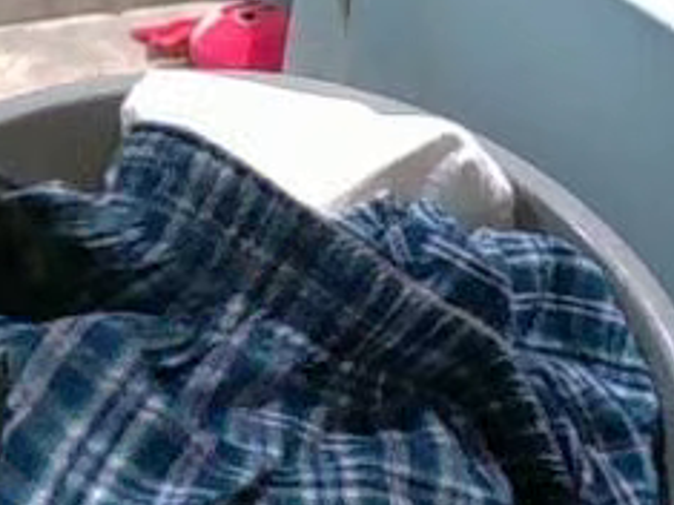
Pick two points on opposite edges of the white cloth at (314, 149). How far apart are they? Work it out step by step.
Actual size ≈ 14.0 cm
Edges: (122, 111), (513, 190)
Size in pixels = √((513 − 122)² + (190 − 111)²) = 399 px
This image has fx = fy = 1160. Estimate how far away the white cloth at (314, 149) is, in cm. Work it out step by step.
Distance from the camera = focal length × actual size / size in pixels = 1160 × 14.0 / 399 = 40.7 cm
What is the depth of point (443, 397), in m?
0.327
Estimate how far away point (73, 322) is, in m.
0.281
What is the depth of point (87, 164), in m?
0.444
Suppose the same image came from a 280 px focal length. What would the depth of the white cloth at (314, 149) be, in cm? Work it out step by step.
Distance from the camera = focal length × actual size / size in pixels = 280 × 14.0 / 399 = 9.8 cm
